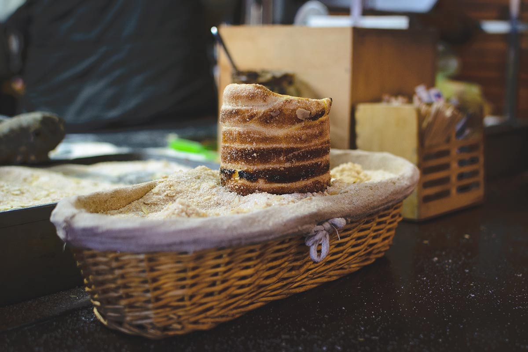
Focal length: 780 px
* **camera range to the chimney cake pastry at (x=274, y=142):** 774 millimeters
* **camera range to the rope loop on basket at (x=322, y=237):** 741 millimeters
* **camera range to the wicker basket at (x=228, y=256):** 695 millimeters
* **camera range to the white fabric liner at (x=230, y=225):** 674 millimeters
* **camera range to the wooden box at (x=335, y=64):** 1163 millimeters
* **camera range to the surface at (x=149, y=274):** 669 millimeters
